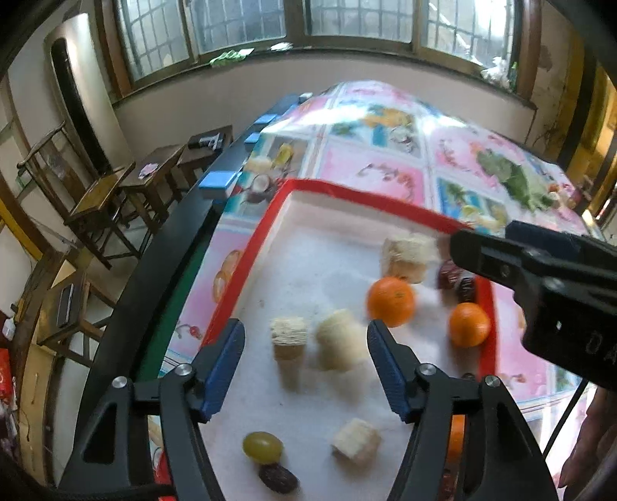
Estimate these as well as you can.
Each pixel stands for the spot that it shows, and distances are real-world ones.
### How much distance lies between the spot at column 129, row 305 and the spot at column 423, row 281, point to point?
approximately 10.9 inches

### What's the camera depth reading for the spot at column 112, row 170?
approximately 42.3 inches

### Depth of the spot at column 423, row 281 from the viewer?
approximately 7.2 inches

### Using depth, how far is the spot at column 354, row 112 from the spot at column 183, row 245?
approximately 11.4 inches

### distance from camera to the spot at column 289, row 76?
approximately 35.6 inches

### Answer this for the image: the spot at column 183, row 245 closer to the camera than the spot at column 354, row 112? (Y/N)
Y

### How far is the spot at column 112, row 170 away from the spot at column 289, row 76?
approximately 48.3 inches

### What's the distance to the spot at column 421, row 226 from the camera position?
approximately 8.2 inches

